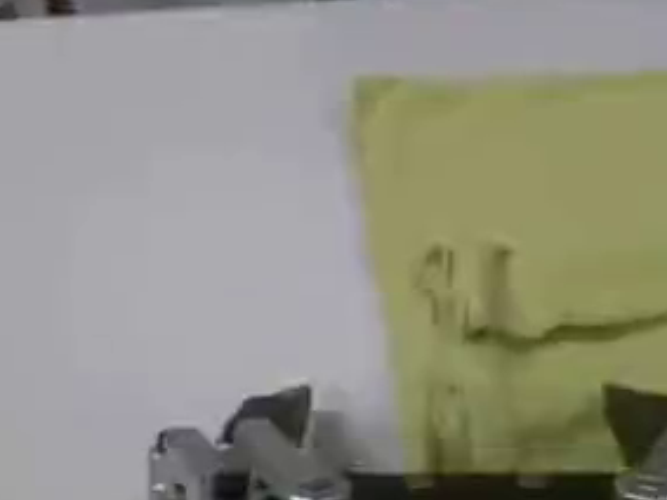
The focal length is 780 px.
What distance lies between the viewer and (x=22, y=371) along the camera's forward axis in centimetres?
27.2

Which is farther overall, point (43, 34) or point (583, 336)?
point (43, 34)

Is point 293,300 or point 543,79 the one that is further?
point 543,79

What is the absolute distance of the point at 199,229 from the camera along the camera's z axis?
33.2 cm

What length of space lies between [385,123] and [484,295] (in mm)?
147

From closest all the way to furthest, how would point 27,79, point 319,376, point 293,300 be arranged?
1. point 319,376
2. point 293,300
3. point 27,79

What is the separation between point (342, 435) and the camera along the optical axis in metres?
0.234

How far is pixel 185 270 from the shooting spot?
30.9 cm

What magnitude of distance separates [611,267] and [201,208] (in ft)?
0.572

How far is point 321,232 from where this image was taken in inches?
12.66

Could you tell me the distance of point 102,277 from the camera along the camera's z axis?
0.311 metres

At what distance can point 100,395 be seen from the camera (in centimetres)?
25.8

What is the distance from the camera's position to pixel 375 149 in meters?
0.372

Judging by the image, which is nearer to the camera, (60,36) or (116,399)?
(116,399)

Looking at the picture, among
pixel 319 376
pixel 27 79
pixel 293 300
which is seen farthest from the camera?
pixel 27 79

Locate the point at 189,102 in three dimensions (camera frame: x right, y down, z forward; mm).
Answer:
(-78, -82, 437)

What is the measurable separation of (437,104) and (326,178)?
0.086 meters

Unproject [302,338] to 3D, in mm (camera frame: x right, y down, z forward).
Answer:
(-10, 30, 270)

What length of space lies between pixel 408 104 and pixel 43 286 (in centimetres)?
19.9

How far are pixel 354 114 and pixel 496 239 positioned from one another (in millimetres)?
135

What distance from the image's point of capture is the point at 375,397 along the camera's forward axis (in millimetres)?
244

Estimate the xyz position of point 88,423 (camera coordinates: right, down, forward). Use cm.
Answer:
(-7.4, 5.3, 24.9)

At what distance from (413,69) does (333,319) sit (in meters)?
0.222
